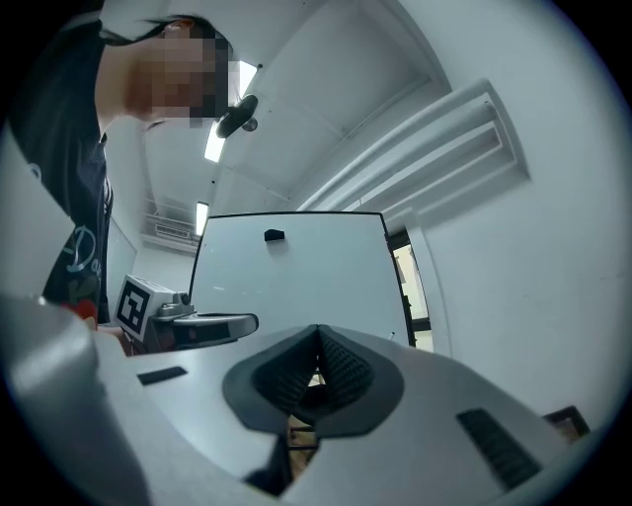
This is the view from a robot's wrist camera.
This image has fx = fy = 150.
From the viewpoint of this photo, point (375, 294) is 78 centimeters away.
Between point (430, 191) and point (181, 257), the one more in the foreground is point (430, 191).
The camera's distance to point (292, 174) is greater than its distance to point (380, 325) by 175 centimeters.
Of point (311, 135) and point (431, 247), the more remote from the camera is point (311, 135).
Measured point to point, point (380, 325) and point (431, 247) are 71 centimeters apart.
